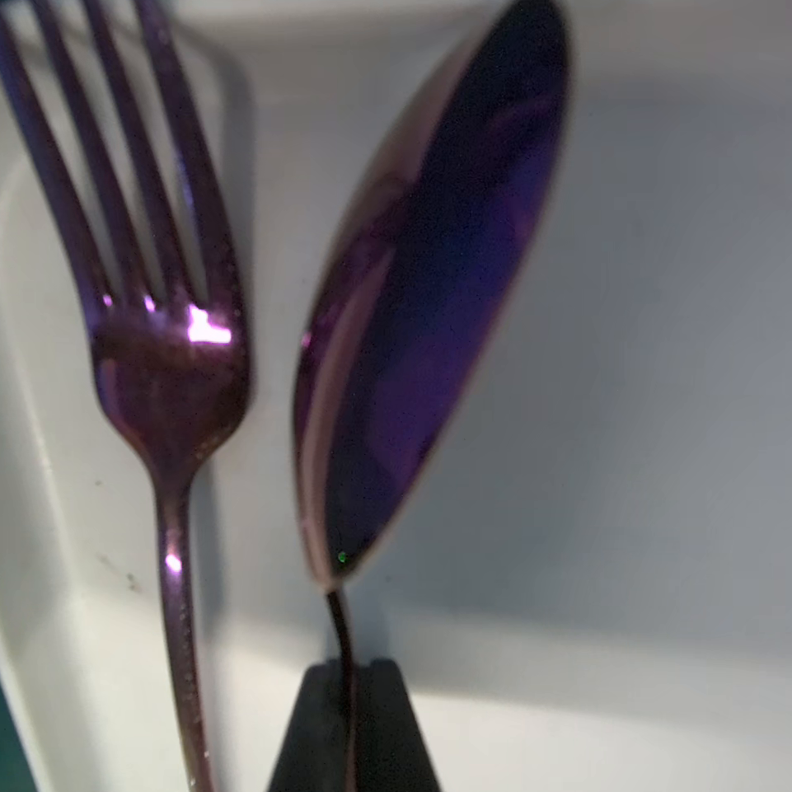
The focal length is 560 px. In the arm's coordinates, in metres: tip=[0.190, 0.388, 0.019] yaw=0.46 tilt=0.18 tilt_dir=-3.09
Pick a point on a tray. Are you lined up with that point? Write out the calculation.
Tray: at (743, 433)
Going straight down, the gripper lands at: (368, 683)
Error right in the image ≈ 0.048 m
Error up in the image ≈ 0.052 m
Image right, in the arm's axes = (cos(yaw), sin(yaw)) = (cos(0.46), sin(0.46)) = (0.896, 0.444)
Image up, in the arm's axes = (-sin(yaw), cos(yaw)) = (-0.444, 0.896)
Move = error right · image right + error up · image up = 0.048 · (0.896, 0.444) + 0.052 · (-0.444, 0.896) = (0.020, 0.068) m
Target = tip + move = (0.190, 0.388) + (0.020, 0.068) = (0.210, 0.456) m
Distance to move = √(0.020² + 0.068²) = 0.071 m
Lined up (within 0.02 m)? 0.071 ≥ 0.02, so no
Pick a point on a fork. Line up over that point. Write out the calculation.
Fork: at (170, 364)
Going straight down, the gripper lands at: (368, 683)
Error right in the image ≈ -0.028 m
Error up in the image ≈ 0.058 m
Image right, in the arm's axes = (cos(yaw), sin(yaw)) = (cos(0.46), sin(0.46)) = (0.896, 0.444)
Image up, in the arm's axes = (-sin(yaw), cos(yaw)) = (-0.444, 0.896)
Move = error right · image right + error up · image up = -0.028 · (0.896, 0.444) + 0.058 · (-0.444, 0.896) = (-0.051, 0.040) m
Target = tip + move = (0.190, 0.388) + (-0.051, 0.040) = (0.139, 0.428) m
Distance to move = √((-0.051)² + 0.040²) = 0.065 m
Lined up before moving (within 0.02 m)? 0.065 ≥ 0.02, so no
